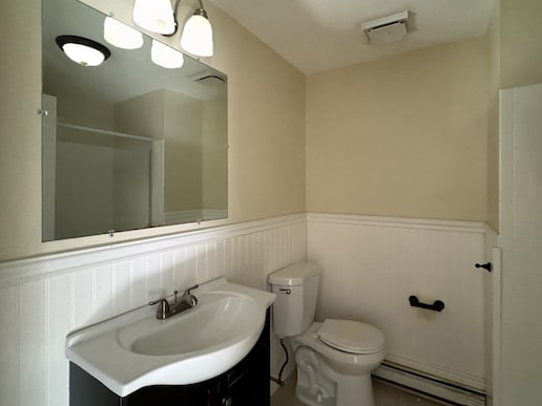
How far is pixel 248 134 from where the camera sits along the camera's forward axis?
145 centimetres

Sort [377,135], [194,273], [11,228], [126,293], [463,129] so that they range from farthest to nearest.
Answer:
1. [377,135]
2. [463,129]
3. [194,273]
4. [126,293]
5. [11,228]

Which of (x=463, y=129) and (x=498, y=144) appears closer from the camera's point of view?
(x=498, y=144)

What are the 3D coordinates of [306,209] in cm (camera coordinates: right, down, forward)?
(30, 4, 203)

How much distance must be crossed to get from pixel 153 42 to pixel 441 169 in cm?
168

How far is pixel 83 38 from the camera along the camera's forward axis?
0.86 metres

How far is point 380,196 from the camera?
5.66 feet

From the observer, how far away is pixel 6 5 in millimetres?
702

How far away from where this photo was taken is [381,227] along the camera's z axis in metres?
1.73

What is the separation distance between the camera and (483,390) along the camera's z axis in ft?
4.74

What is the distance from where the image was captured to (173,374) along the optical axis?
0.71 meters

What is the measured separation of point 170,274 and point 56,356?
1.24ft

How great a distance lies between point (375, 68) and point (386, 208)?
0.99 metres

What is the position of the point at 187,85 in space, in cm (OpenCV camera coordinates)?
(-37, -54, 117)

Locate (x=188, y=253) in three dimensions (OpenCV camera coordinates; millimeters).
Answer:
(-347, 212, 1166)

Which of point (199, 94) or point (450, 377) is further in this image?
point (450, 377)

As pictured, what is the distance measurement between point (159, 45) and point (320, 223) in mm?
1493

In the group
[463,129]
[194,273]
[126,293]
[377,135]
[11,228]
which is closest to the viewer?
[11,228]

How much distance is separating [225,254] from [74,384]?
66 centimetres

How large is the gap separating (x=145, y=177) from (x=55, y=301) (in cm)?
48

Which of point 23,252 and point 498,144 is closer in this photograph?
point 23,252

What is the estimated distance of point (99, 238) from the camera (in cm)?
92

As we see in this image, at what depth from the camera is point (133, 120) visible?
3.35ft
